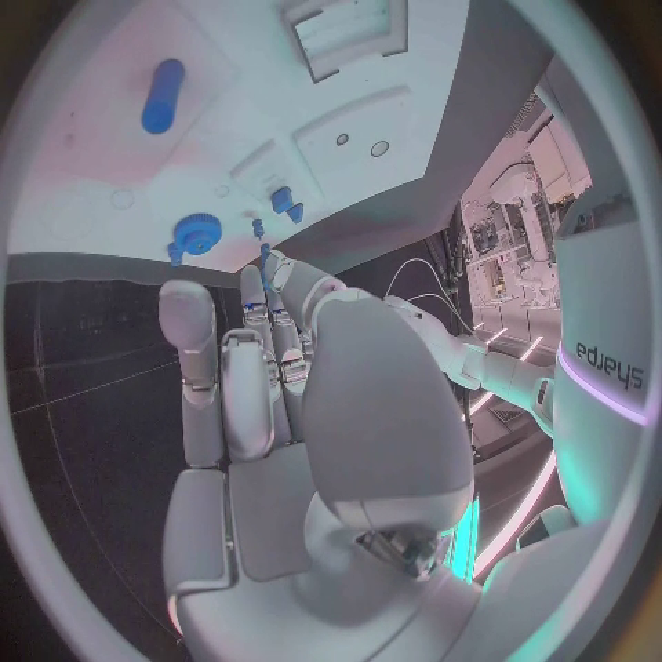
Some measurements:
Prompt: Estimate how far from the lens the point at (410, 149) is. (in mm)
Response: 178

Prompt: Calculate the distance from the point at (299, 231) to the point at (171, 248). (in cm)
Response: 20.7

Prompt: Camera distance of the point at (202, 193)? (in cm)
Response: 14.7

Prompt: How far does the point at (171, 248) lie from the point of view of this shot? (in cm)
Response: 18.7

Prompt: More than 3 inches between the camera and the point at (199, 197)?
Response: yes

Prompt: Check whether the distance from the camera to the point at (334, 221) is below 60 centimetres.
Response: yes

